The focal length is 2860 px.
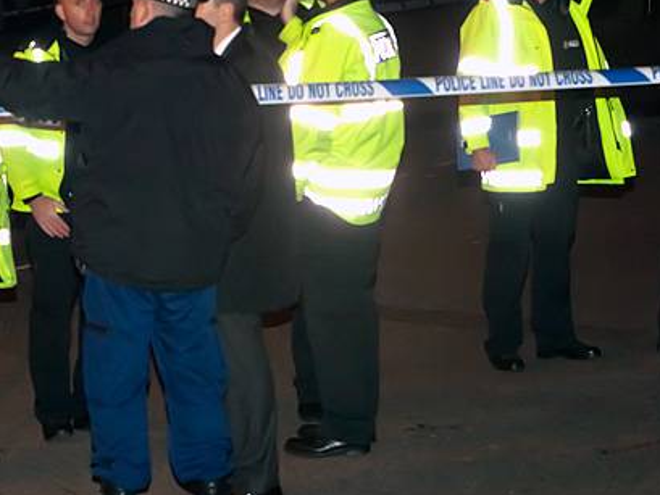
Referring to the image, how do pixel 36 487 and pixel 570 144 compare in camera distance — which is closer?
pixel 36 487

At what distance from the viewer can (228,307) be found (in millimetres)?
9227

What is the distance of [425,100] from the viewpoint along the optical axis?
22.4m

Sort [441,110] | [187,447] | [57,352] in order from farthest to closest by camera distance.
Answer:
[441,110] > [57,352] > [187,447]

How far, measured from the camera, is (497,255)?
39.7 ft

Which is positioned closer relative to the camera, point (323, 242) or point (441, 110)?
point (323, 242)

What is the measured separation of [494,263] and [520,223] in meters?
0.21

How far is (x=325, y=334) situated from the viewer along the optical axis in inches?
402

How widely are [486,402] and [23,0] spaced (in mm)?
17325

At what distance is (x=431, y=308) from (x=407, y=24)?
1306cm

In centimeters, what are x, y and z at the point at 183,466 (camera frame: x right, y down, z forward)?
(-45, 68, 883)

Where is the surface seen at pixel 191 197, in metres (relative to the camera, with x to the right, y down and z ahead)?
(-0.41, -0.15, 8.53)

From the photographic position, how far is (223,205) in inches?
341

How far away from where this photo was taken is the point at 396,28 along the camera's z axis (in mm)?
26286

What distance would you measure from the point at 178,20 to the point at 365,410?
221 cm

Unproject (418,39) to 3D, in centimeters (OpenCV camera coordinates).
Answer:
(81, -191, 2617)

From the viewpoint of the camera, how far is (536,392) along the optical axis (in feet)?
37.4

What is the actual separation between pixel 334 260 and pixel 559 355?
2.28 metres

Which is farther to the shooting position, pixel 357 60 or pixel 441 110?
pixel 441 110

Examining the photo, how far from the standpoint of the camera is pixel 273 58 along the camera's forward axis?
31.2 ft

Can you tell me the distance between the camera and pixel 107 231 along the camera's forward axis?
8493mm

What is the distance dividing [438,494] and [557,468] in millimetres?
556

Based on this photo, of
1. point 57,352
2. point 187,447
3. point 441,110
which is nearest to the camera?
point 187,447
